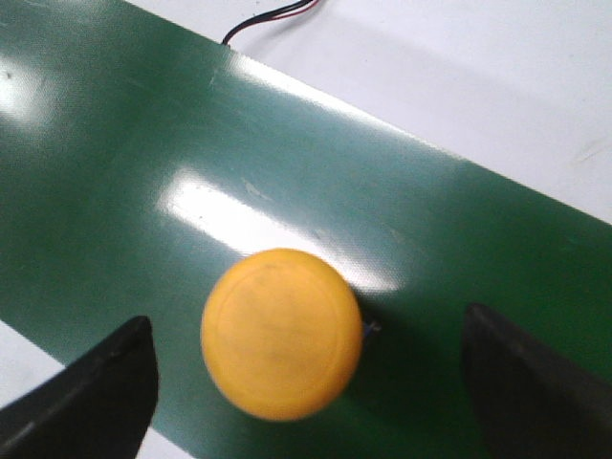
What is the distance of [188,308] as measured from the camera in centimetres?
18.9

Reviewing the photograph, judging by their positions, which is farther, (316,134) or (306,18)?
(306,18)

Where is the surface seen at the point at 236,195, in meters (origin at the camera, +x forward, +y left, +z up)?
(0.195, 0.028, 0.010)

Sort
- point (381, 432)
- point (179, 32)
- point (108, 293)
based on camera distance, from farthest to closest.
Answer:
point (179, 32)
point (108, 293)
point (381, 432)

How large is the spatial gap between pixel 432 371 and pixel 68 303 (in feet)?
0.48

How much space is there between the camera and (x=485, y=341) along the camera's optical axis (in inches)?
4.02

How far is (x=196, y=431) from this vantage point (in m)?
0.18

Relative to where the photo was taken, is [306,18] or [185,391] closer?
[185,391]

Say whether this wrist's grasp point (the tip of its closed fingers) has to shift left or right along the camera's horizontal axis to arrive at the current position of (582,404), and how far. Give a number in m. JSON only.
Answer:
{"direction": "right", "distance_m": 0.039}

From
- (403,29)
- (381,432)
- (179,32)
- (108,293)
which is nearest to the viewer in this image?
(381,432)

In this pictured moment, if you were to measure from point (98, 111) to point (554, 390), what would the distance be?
0.672 feet

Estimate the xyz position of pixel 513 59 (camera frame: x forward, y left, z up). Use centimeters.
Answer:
(26.3, -11.6, 8.8)

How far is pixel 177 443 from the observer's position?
0.588 feet

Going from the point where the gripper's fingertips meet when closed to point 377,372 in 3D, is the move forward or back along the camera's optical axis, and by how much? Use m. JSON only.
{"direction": "forward", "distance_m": 0.057}

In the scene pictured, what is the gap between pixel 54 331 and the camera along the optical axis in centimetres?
19.5

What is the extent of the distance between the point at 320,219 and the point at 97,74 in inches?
4.91

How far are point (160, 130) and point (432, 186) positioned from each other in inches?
4.65

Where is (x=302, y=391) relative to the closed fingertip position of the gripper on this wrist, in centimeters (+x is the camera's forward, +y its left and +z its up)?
(-0.8, 0.3, -0.8)

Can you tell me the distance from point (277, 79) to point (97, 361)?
14.5 cm

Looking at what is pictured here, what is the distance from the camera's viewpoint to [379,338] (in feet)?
0.58

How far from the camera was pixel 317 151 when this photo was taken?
7.63 inches

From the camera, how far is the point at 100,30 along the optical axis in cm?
22.2

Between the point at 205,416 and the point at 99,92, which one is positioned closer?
the point at 205,416

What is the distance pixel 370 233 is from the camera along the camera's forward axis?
0.603 ft

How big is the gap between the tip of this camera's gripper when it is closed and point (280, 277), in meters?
0.02

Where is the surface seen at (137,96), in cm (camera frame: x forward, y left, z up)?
(21.2, 7.4, 5.5)

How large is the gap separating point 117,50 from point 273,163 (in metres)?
0.09
